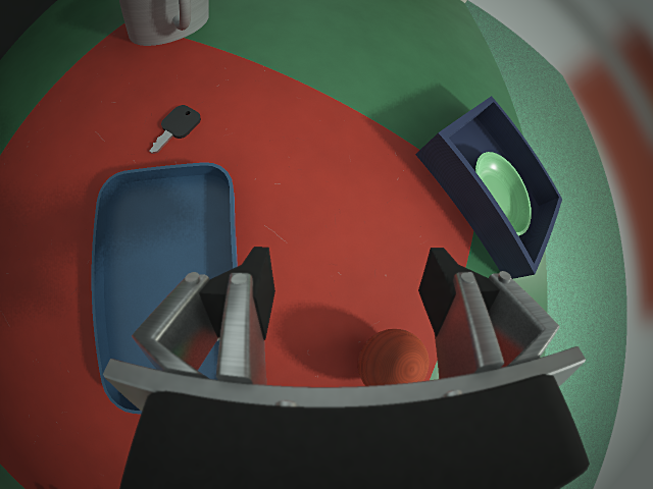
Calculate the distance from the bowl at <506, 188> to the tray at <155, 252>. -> 312mm
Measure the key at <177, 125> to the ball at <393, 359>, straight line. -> 208mm
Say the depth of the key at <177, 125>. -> 165mm
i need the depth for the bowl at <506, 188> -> 237mm
